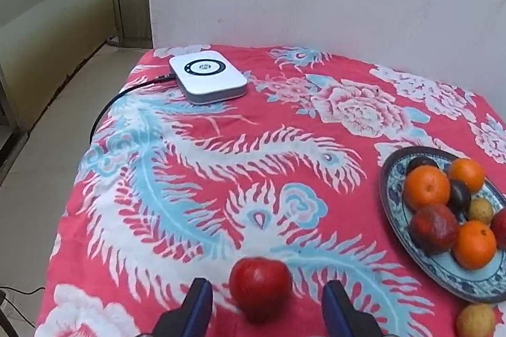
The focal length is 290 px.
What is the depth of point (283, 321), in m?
0.140
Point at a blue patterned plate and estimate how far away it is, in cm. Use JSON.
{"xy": [496, 282], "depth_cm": 15.5}
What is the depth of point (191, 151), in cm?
20.5
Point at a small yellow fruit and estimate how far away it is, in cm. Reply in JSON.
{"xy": [475, 323], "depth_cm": 12.4}
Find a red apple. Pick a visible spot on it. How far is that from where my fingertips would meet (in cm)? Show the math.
Where the fingertips would meet: at (263, 287), depth ≈ 13.1 cm
Red apple: at (259, 282), depth ≈ 12.6 cm
Forward = object depth - fingertip depth = 12.6 - 13.1 = -0.5 cm
Right of the fingertips ≈ -0.2 cm
Down from the fingertips ≈ -0.4 cm
Distance = √(forward² + right² + down²) = √((-0.5)² + (-0.2)² + (-0.4)²) = 0.7 cm
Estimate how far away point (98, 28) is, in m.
1.447
